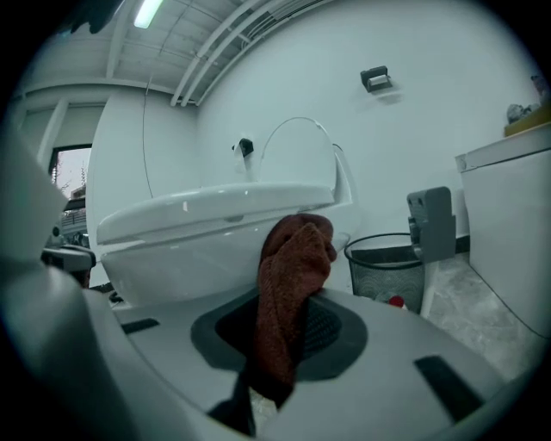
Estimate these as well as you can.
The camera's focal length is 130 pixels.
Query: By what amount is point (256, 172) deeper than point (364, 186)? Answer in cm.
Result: Estimated 43.0 cm.
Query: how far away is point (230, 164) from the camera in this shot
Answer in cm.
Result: The camera is 126.8 cm from point (230, 164).
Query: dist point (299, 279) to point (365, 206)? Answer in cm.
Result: It comes to 76.3 cm.
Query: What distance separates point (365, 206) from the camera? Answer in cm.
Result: 67.1 cm from the camera.
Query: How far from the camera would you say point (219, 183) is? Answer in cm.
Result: Its depth is about 142.9 cm.
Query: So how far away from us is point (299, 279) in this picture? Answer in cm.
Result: Roughly 8.5 cm from the viewpoint.
